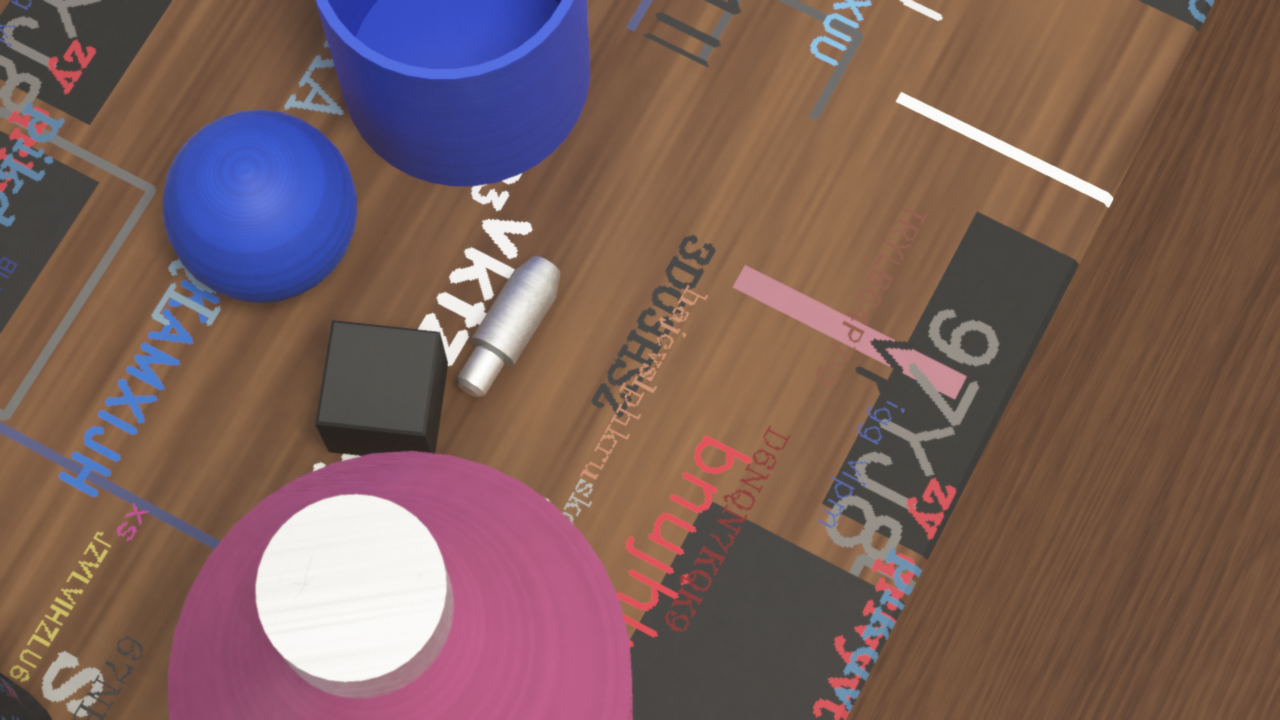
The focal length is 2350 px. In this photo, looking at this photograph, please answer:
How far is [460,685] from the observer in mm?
397

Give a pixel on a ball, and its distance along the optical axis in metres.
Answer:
(259, 206), 0.666 metres

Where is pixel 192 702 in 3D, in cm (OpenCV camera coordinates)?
(-8.2, 6.3, 43.2)

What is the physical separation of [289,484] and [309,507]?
82mm

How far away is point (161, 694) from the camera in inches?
26.71

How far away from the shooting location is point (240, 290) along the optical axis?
68.1 cm

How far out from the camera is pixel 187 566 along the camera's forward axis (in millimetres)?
690

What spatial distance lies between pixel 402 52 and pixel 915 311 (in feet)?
0.587

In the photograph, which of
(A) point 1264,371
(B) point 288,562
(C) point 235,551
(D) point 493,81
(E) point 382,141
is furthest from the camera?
(A) point 1264,371

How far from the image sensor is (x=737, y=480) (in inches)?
27.47

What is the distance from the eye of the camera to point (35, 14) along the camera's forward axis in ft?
2.442

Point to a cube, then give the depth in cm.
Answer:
[381, 389], 67.3 cm

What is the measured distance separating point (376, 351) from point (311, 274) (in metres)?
0.030

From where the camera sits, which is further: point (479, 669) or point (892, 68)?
point (892, 68)

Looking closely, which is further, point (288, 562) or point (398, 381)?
point (398, 381)

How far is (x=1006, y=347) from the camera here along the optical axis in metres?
0.710

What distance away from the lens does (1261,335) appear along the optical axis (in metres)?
1.554

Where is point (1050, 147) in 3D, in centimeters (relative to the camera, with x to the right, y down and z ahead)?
(12.7, -6.6, 73.0)
